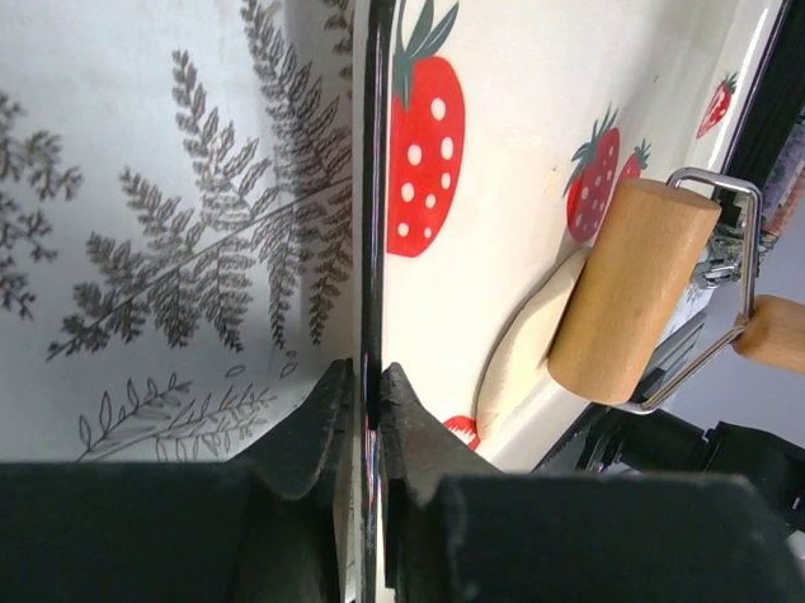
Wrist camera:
The wooden roller at [659, 222]: how wide in mm? No need to be exact. Just the number.
Answer:
39
What size is the wooden roller at [659, 222] along its longest edge in mm? No need to be exact. Just the number.
Answer:
96
Give me the range from the camera to the wooden roller at [659, 222]. Use mm. No need to be exact. Just the number.
Answer:
213
